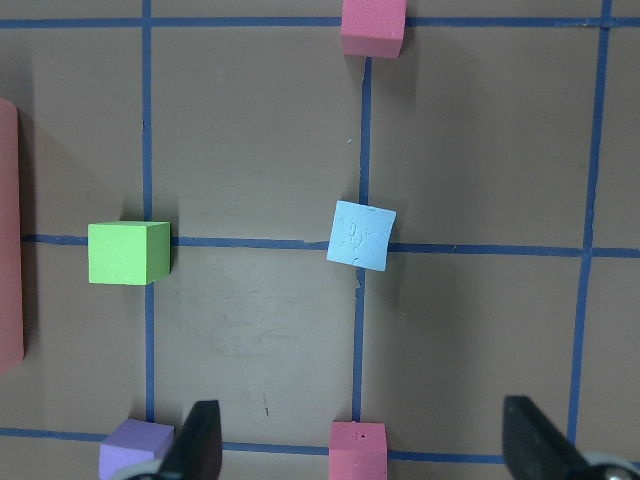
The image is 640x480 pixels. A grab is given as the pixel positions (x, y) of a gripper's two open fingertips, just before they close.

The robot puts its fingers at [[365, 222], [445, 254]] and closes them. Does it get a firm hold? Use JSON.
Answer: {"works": false, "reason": "finger_hits_object"}

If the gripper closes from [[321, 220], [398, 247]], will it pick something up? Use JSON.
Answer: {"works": true}

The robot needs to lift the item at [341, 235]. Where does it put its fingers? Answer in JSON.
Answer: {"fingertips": [[323, 226], [396, 241]]}

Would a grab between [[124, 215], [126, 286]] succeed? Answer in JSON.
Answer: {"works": true}

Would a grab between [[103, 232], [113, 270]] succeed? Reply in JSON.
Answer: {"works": false, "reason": "too_narrow"}

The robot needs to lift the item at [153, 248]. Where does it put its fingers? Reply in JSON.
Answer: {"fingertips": [[110, 213], [140, 289]]}

